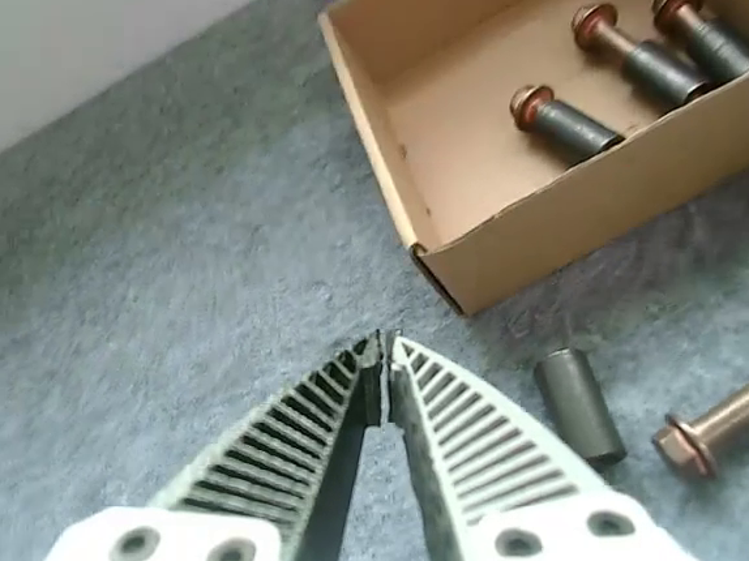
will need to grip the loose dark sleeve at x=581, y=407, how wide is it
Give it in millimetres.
Around 17 millimetres.
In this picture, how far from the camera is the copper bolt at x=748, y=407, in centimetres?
Around 16.5 centimetres.
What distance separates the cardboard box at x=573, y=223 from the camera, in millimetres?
Around 199 millimetres.
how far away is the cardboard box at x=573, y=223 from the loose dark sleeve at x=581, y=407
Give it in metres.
Around 0.060 metres.
